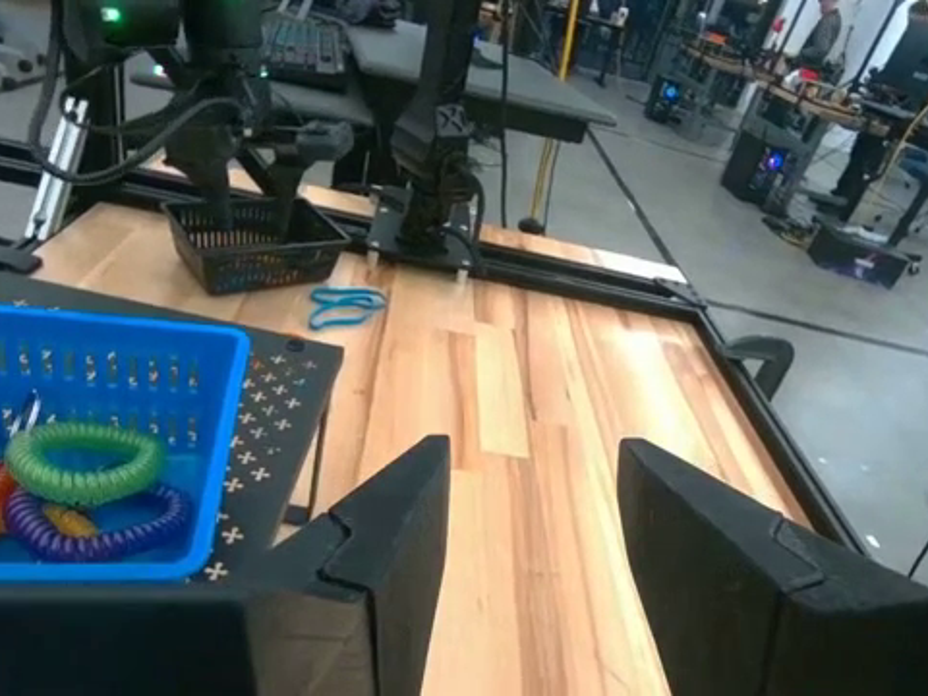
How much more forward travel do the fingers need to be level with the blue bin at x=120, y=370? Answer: 12.2 centimeters
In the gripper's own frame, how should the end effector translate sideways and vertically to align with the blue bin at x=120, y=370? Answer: 14.9 centimeters left and 3.3 centimeters down
